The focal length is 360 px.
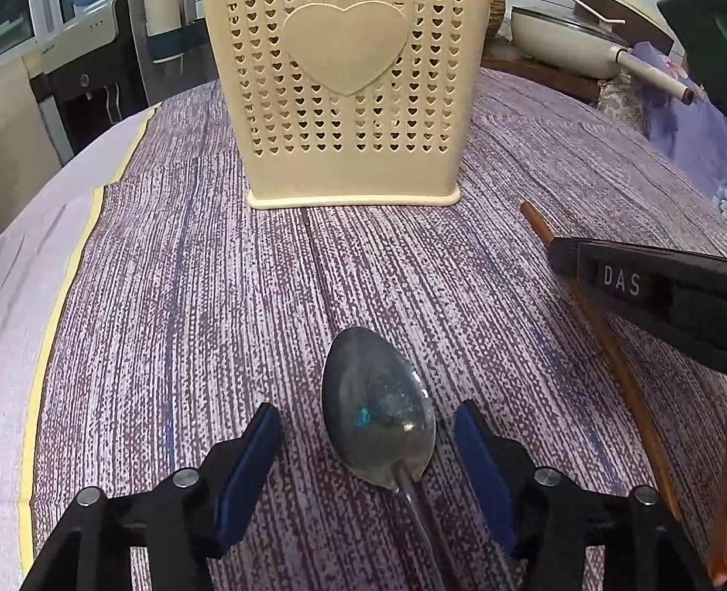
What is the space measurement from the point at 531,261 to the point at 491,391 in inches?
3.25

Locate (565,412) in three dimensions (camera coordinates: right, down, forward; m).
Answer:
(0.079, 0.045, 0.119)

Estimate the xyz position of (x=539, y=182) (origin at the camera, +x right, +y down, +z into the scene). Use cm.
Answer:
(12.7, -8.3, 22.9)

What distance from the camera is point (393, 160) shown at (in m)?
0.187

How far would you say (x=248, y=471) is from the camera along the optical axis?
0.265ft

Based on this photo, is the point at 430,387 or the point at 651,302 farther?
the point at 430,387

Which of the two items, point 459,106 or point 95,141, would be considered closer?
point 459,106

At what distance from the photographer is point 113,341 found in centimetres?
14.6

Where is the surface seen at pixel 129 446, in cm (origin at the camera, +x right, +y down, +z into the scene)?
(-9.4, 5.9, 11.1)

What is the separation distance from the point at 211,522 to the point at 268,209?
0.181m

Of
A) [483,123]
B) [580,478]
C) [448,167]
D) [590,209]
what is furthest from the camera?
[483,123]

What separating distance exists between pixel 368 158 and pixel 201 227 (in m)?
0.106

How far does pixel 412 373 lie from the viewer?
116 millimetres

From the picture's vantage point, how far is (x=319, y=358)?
0.139 meters

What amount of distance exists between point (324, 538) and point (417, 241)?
0.143 meters

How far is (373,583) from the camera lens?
0.084 metres

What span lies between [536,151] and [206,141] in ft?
0.964

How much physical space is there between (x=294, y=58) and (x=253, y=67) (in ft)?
0.068

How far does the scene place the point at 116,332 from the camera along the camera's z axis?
0.489 ft

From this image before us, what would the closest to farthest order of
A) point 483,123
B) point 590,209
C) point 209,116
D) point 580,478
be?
1. point 580,478
2. point 590,209
3. point 483,123
4. point 209,116

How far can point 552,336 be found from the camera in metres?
0.143

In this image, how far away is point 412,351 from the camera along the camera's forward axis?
0.140m

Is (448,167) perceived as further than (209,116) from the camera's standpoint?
No
